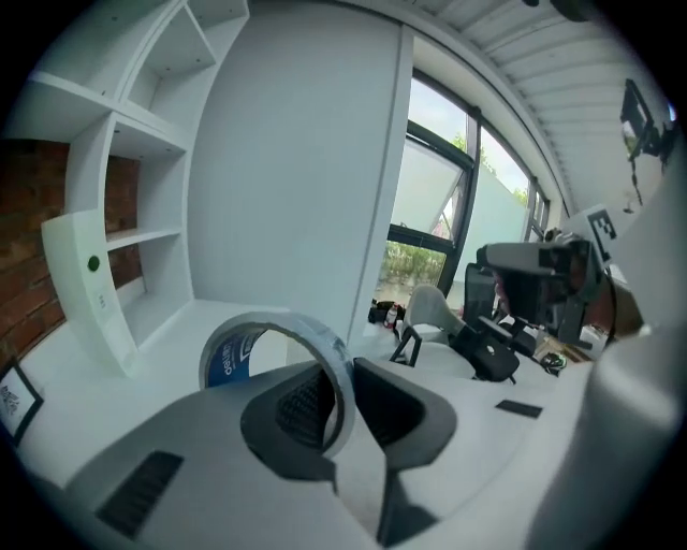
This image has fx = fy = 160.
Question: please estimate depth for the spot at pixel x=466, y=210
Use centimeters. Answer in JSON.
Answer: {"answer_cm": 122.0}

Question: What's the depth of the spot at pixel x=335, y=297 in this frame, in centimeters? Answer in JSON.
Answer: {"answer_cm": 95.5}

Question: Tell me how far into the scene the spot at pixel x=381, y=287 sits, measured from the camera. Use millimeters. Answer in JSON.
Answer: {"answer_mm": 1415}

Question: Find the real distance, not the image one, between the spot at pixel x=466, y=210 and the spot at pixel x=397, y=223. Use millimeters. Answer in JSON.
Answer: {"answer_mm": 706}

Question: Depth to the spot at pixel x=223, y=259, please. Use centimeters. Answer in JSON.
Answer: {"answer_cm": 74.1}

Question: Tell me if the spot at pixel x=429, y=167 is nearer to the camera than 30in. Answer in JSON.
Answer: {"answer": false}

